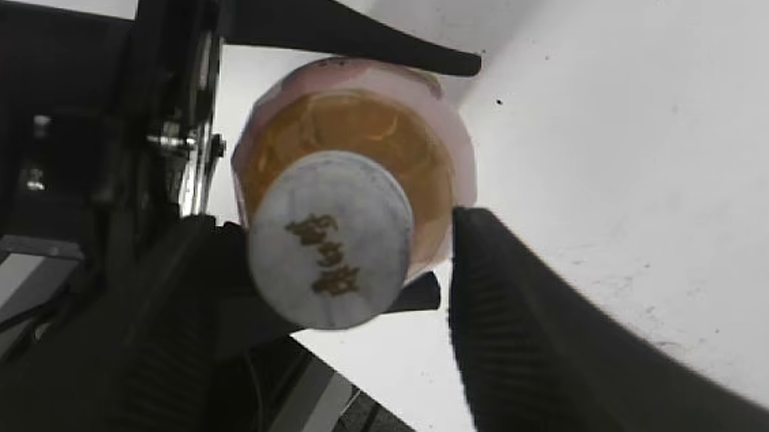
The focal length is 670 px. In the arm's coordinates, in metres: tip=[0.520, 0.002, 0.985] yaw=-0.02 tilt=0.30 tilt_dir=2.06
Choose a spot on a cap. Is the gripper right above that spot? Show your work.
Cap: pixel (327, 241)
Spot straight below the gripper: (334, 262)
Gap right in the picture ≈ -0.001 m
Gap up in the picture ≈ 0.005 m
Picture right, in the arm's axes = (cos(yaw), sin(yaw)) = (cos(-0.02), sin(-0.02)) = (1.000, -0.020)
Picture up, in the arm's axes = (-sin(yaw), cos(yaw)) = (0.020, 1.000)
Move = gap right × picture right + gap up × picture up = -0.001 × (1.000, -0.020) + 0.005 × (0.020, 1.000) = (-0.001, 0.005) m
Target = tip + move = (0.520, 0.002) + (-0.001, 0.005) = (0.519, 0.007) m
Length of the move = √((-0.001)² + 0.005²) = 0.005 m
Lined up (within 0.02 m)? 0.005 < 0.02, so yes
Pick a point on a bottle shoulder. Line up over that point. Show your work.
Bottle shoulder: pixel (366, 127)
Spot straight below the gripper: (334, 262)
Gap right in the picture ≈ 0.003 m
Gap up in the picture ≈ 0.019 m
Picture right, in the arm's axes = (cos(yaw), sin(yaw)) = (cos(-0.02), sin(-0.02)) = (1.000, -0.020)
Picture up, in the arm's axes = (-sin(yaw), cos(yaw)) = (0.020, 1.000)
Move = gap right × picture right + gap up × picture up = 0.003 × (1.000, -0.020) + 0.019 × (0.020, 1.000) = (0.003, 0.019) m
Target = tip + move = (0.520, 0.002) + (0.003, 0.019) = (0.523, 0.021) m
Length of the move = √(0.003² + 0.019²) = 0.019 m
Already lined up (within 0.02 m)? 0.019 < 0.02, so yes
